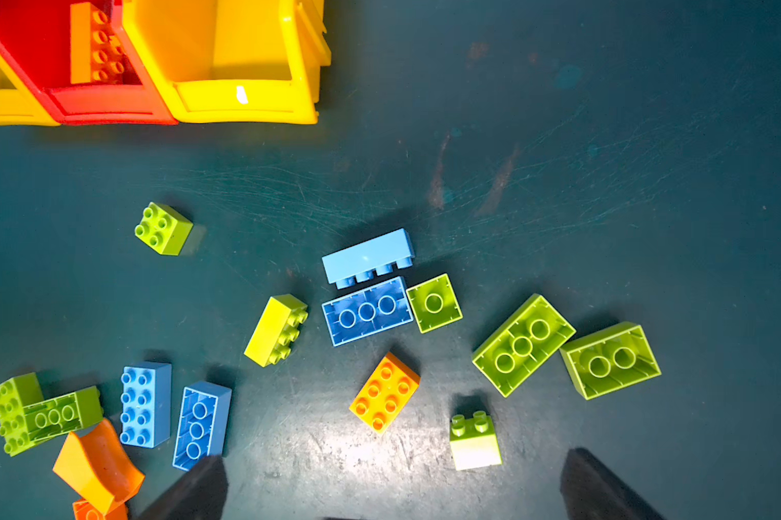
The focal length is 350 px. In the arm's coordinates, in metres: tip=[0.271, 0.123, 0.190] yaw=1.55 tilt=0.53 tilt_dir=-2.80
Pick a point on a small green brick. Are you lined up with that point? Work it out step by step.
Small green brick: pixel (610, 360)
Spot straight below the gripper: (423, 350)
Gap right in the image ≈ 0.124 m
Gap up in the image ≈ 0.001 m
Image right, in the arm's axes = (cos(yaw), sin(yaw)) = (cos(1.55), sin(1.55)) = (0.021, 1.000)
Image up, in the arm's axes = (-sin(yaw), cos(yaw)) = (-1.000, 0.021)
Move = gap right × image right + gap up × image up = 0.124 × (0.021, 1.000) + 0.001 × (-1.000, 0.021) = (0.002, 0.124) m
Goal = tip + move = (0.271, 0.123) + (0.002, 0.124) = (0.273, 0.247) m
Length of the move = √(0.002² + 0.124²) = 0.124 m
Lined up (within 0.02 m)? 0.124 ≥ 0.02, so no
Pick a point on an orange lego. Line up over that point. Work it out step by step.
Orange lego: pixel (384, 396)
Spot straight below the gripper: (423, 350)
Gap right in the image ≈ -0.027 m
Gap up in the image ≈ -0.030 m
Image right, in the arm's axes = (cos(yaw), sin(yaw)) = (cos(1.55), sin(1.55)) = (0.021, 1.000)
Image up, in the arm's axes = (-sin(yaw), cos(yaw)) = (-1.000, 0.021)
Move = gap right × image right + gap up × image up = -0.027 × (0.021, 1.000) + (-0.030) × (-1.000, 0.021) = (0.029, -0.028) m
Goal = tip + move = (0.271, 0.123) + (0.029, -0.028) = (0.300, 0.095) m
Length of the move = √(0.029² + (-0.028)²) = 0.040 m
Lined up before moving (within 0.02 m)? 0.040 ≥ 0.02, so no
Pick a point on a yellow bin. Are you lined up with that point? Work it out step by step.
Yellow bin: pixel (233, 52)
Spot straight below the gripper: (423, 350)
Gap right in the image ≈ -0.159 m
Gap up in the image ≈ 0.236 m
Image right, in the arm's axes = (cos(yaw), sin(yaw)) = (cos(1.55), sin(1.55)) = (0.021, 1.000)
Image up, in the arm's axes = (-sin(yaw), cos(yaw)) = (-1.000, 0.021)
Move = gap right × image right + gap up × image up = -0.159 × (0.021, 1.000) + 0.236 × (-1.000, 0.021) = (-0.239, -0.154) m
Goal = tip + move = (0.271, 0.123) + (-0.239, -0.154) = (0.032, -0.031) m
Length of the move = √((-0.239)² + (-0.154)²) = 0.284 m
Lined up (within 0.02 m)? 0.284 ≥ 0.02, so no
